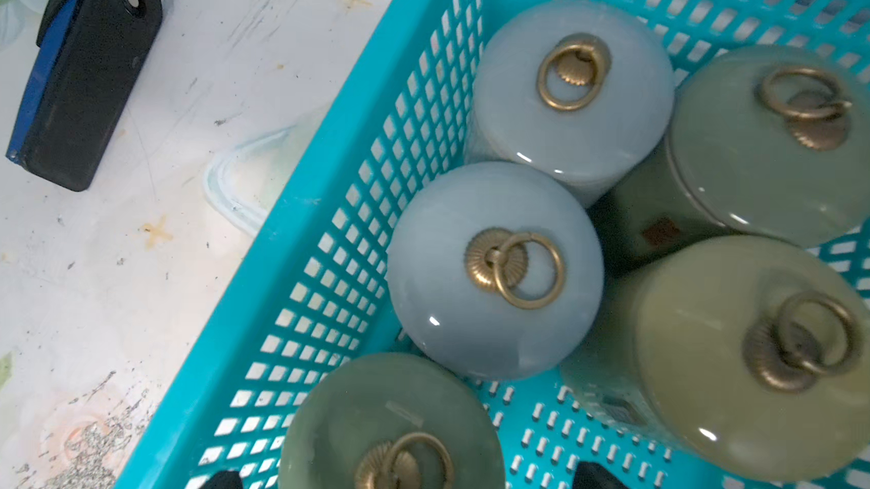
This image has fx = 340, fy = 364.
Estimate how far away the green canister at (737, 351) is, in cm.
11.4
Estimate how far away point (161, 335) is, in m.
0.226
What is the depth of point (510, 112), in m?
0.138
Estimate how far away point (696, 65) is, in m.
0.177
